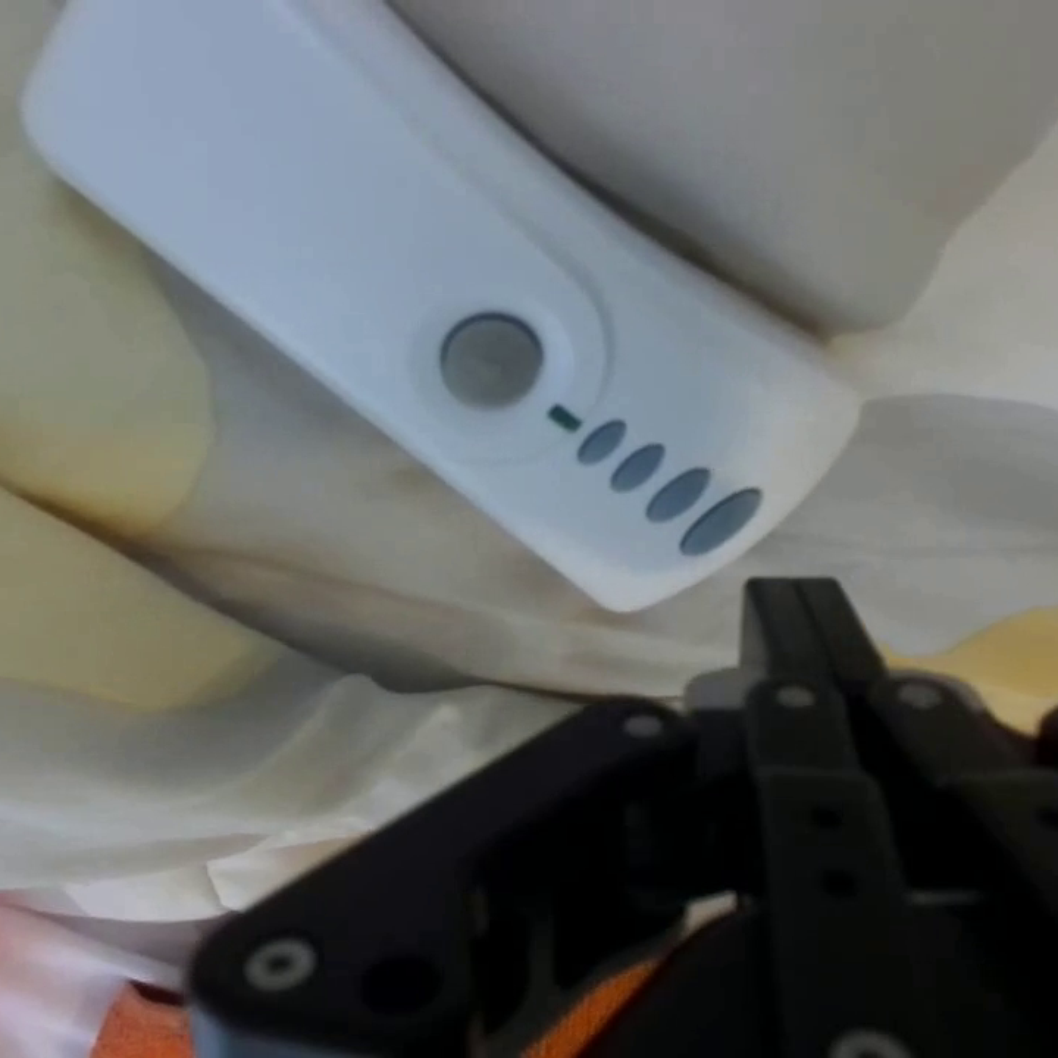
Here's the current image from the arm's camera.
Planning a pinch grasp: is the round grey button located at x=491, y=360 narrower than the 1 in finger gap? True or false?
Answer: True.
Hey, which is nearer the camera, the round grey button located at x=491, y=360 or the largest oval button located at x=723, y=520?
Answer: round grey button
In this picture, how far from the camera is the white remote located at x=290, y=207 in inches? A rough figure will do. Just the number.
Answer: 6
